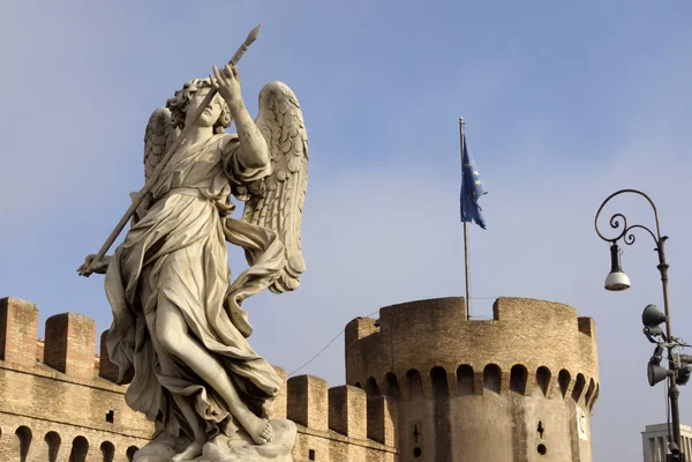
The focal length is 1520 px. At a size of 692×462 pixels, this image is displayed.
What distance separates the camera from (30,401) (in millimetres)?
25812

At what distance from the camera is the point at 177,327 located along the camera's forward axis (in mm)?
7105

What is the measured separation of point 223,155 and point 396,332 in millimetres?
29698

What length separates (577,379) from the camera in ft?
124

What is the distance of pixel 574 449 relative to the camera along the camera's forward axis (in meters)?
36.8

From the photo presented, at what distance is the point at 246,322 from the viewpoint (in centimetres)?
737

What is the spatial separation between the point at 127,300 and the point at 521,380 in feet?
99.0

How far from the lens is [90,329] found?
2595 centimetres

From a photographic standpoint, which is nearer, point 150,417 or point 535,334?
point 150,417

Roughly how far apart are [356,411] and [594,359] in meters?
7.95

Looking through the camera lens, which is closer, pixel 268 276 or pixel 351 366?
pixel 268 276

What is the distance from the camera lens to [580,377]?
37.7 meters

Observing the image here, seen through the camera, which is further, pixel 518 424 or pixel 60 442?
pixel 518 424

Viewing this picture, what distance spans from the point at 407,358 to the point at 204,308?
1168 inches

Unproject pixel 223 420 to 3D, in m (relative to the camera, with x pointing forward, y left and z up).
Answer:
(7.14, 0.58, -0.89)

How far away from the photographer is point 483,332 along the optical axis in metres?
36.8

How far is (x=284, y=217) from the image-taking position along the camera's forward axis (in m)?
7.79

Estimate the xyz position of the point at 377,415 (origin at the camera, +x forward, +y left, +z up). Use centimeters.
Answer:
(3556, -74, -432)

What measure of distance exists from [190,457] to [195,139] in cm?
164

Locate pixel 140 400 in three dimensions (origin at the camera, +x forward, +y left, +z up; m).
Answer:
(7.33, 1.00, -0.82)

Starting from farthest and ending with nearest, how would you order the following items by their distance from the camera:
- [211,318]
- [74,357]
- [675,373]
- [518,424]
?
[518,424]
[74,357]
[675,373]
[211,318]

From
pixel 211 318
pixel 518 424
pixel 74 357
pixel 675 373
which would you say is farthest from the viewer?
pixel 518 424

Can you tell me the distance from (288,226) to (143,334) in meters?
0.95
